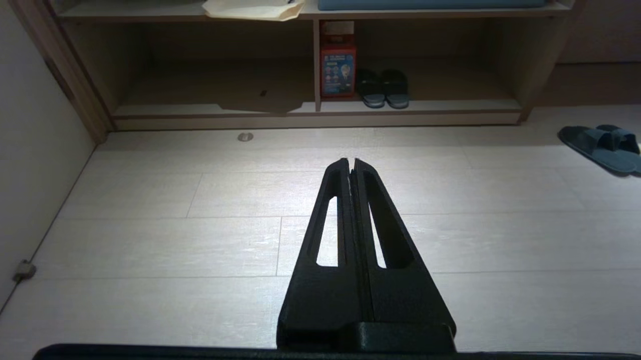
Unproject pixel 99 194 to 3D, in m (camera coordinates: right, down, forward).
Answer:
(-0.715, 0.042, 1.041)

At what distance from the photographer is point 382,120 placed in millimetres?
1268

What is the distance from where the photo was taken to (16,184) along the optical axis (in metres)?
0.860

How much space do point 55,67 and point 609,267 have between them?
1.697 metres

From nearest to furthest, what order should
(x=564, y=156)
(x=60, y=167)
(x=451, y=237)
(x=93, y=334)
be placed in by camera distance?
(x=93, y=334)
(x=451, y=237)
(x=60, y=167)
(x=564, y=156)

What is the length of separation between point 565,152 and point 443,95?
1.589 ft

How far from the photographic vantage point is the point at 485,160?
3.760 ft

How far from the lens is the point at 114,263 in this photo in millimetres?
863

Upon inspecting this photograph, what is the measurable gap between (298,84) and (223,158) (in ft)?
1.566

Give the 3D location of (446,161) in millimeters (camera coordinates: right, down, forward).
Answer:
(441, -71, 1143)

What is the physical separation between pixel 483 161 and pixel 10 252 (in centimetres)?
142.3

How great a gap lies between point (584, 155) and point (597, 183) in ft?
0.473

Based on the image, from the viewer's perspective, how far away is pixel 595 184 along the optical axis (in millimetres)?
1055

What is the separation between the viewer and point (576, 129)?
1.213m

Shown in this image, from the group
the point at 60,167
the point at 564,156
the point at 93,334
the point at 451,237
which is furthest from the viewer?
the point at 564,156

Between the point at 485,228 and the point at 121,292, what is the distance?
990mm

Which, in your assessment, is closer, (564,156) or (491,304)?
(491,304)

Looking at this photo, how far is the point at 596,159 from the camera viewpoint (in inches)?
44.38

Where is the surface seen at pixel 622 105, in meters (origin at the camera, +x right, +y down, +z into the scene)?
(1.288, -0.325, 1.384)

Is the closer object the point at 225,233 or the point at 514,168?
the point at 225,233

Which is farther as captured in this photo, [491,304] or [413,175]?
[413,175]

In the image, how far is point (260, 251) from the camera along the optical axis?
0.884 m

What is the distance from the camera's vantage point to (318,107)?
1233mm
